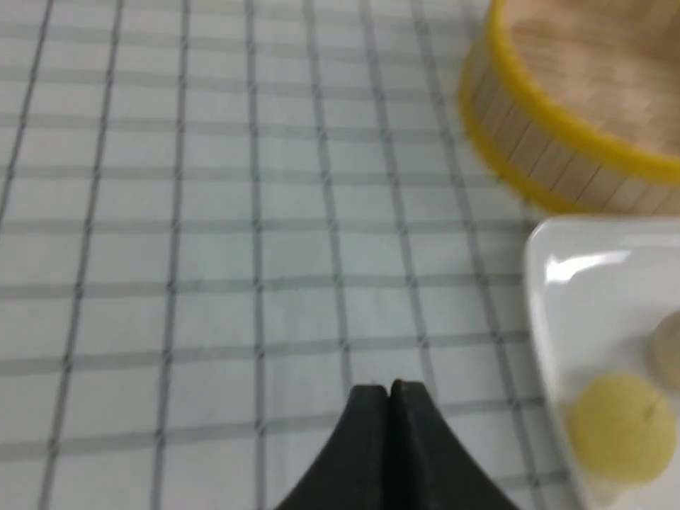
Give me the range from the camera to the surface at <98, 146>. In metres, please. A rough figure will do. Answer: 0.44 metres.
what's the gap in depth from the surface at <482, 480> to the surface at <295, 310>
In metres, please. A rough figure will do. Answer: 0.31 metres.
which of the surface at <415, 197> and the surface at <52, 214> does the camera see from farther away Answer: The surface at <415, 197>.
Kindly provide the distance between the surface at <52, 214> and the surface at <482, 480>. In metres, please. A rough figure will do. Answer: 0.37 metres.
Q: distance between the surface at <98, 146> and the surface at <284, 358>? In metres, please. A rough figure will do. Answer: 0.20 metres.
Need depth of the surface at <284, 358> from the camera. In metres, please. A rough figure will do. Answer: 0.37 metres.
